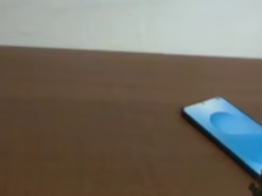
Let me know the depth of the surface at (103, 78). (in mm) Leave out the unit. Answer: 576
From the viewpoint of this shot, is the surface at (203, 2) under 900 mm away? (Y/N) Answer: Y
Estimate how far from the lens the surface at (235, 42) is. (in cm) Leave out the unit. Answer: 67.9
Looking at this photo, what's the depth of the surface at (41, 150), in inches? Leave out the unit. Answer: 16.9
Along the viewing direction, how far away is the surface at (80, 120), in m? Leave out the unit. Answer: 0.484
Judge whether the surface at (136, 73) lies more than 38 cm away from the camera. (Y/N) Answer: Y
